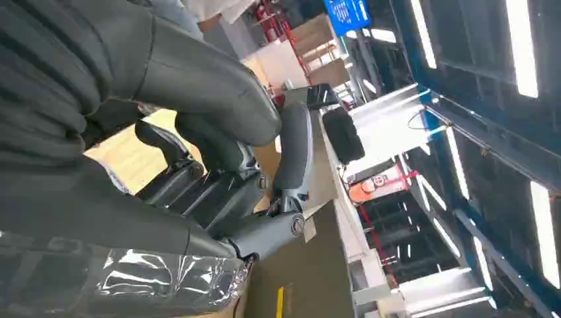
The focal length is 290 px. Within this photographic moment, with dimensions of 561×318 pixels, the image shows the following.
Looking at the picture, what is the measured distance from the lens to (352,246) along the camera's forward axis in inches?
30.14

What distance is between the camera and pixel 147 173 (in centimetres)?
46.5

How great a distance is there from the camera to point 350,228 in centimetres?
74.9

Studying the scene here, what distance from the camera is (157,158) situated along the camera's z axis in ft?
1.66
